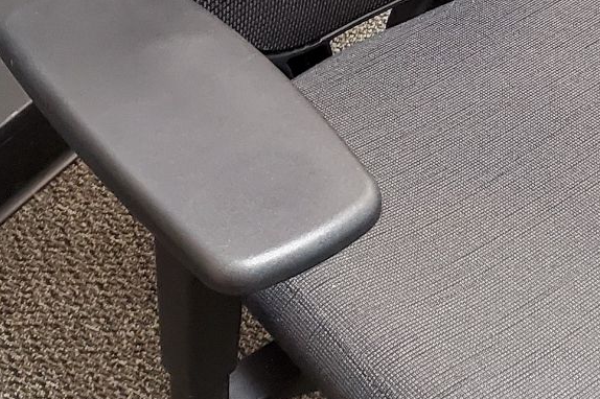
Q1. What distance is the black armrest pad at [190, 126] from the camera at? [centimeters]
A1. 105.1 cm

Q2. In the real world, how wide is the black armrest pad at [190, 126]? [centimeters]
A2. 10.6 cm

